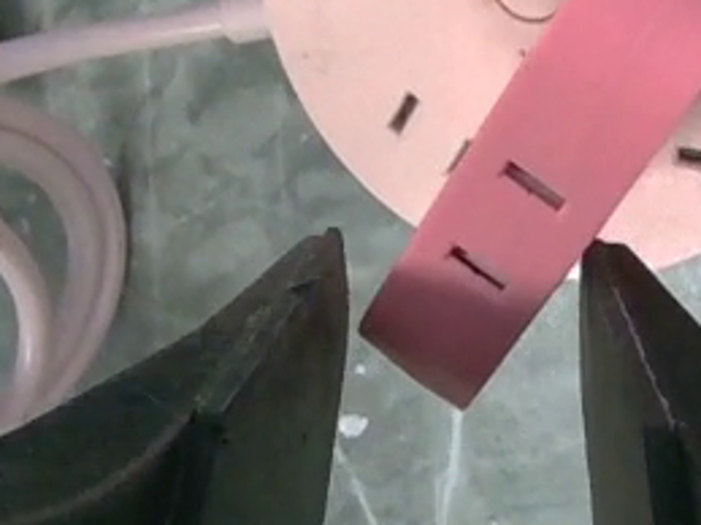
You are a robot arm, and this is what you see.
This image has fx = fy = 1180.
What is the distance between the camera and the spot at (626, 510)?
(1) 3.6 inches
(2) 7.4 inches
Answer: 1
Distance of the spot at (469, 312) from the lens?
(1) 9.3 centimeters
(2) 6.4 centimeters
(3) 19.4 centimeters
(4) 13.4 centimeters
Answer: 4
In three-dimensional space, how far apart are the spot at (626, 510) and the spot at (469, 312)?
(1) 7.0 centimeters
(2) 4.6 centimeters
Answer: 2
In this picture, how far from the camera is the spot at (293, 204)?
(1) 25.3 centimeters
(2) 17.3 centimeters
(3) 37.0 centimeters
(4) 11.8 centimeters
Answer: 1
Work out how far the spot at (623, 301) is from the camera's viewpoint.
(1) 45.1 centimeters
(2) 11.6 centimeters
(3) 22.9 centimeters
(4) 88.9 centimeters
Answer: 2
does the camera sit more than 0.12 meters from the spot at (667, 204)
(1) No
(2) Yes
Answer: 2
